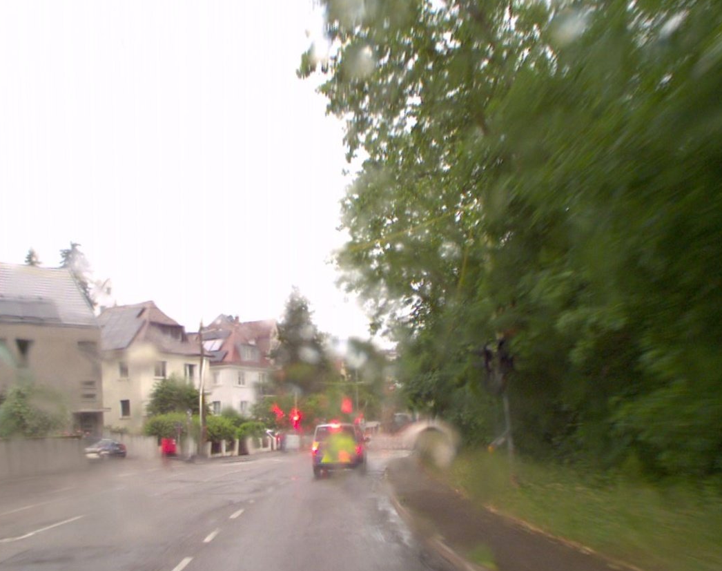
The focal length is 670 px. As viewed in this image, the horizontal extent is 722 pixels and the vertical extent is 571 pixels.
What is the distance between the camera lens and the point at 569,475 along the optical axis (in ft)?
40.3

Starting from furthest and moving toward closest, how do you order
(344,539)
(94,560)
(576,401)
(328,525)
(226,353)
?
(226,353) > (576,401) > (328,525) > (344,539) > (94,560)

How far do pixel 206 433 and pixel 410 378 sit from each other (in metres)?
20.5

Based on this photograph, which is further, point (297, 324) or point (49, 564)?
point (297, 324)

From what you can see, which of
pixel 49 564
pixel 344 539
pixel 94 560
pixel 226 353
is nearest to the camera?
pixel 49 564

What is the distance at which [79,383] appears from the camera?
1554 inches

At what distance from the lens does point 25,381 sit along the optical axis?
33917mm

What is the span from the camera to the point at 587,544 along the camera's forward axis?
7.79 meters

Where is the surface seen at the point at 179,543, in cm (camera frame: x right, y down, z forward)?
(-258, 358, 880)

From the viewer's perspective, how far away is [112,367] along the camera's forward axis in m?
50.7

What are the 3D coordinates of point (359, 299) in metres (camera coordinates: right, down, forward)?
(-0.26, 0.77, 33.38)

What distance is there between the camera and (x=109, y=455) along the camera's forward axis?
32.9m

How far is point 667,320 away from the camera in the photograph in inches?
315

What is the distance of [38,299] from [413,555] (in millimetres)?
39029

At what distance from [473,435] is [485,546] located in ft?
46.6

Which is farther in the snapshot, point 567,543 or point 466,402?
point 466,402

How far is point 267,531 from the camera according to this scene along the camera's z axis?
998 centimetres

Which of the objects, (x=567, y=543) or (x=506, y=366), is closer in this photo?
(x=567, y=543)

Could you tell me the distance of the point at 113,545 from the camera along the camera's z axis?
866 cm

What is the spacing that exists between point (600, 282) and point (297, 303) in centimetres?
7107

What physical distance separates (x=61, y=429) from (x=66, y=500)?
2569cm

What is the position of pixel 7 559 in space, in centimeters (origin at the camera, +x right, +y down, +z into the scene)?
(-452, 339, 756)

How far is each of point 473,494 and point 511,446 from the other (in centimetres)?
274
